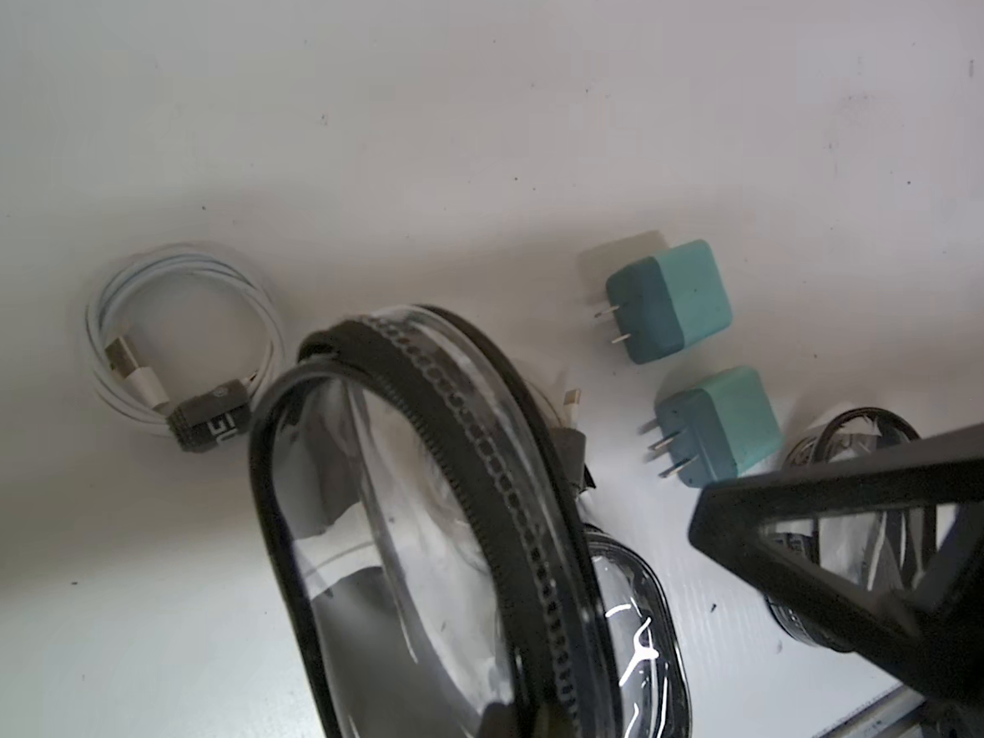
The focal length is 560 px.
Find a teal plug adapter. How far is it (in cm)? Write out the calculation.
Location: (715, 419)
Edges: (659, 451), (771, 408)
Span in pixels = sqrt((771 - 659)^2 + (451 - 408)^2) = 120 px
Physical span ≈ 5.3 cm
Depth = focal length * physical span / span in pixels = 560 * 5.3 / 120 = 24.7 cm
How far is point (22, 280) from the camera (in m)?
0.19
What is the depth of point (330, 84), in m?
0.22
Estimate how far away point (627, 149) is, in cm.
26.7
